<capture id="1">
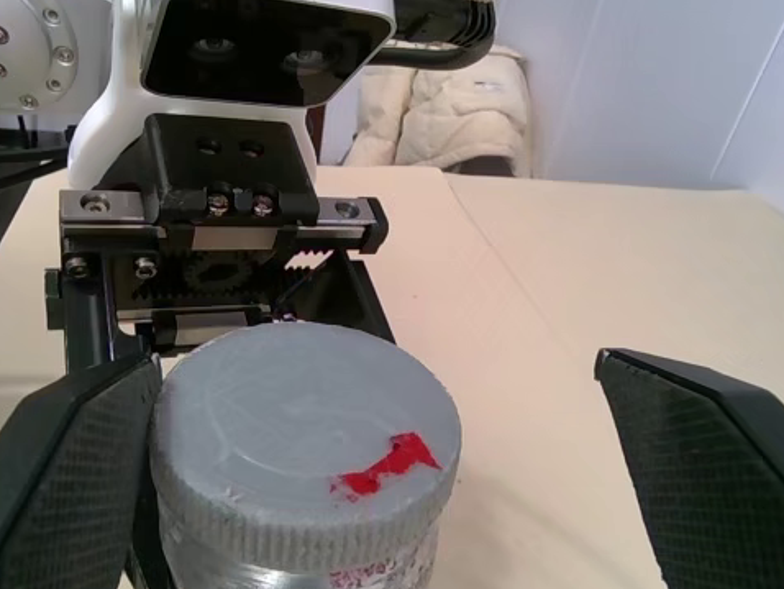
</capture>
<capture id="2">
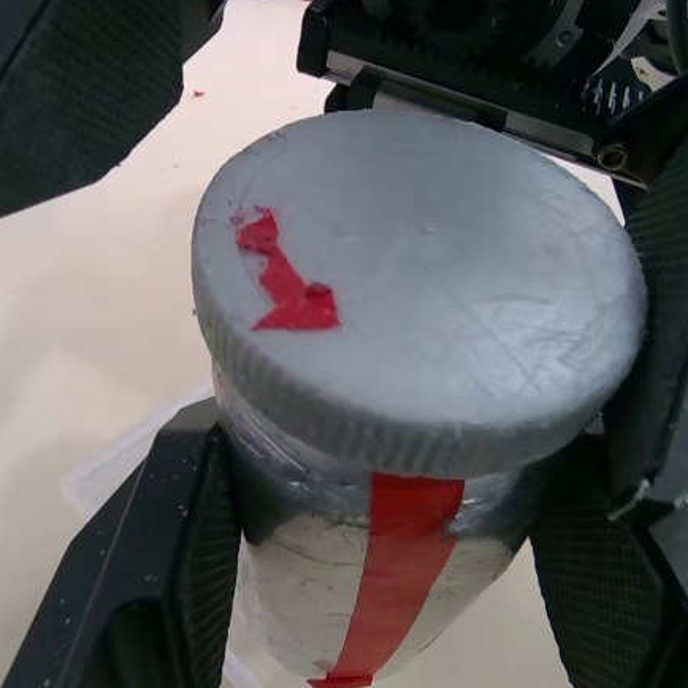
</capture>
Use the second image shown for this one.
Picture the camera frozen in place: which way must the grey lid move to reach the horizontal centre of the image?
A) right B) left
B
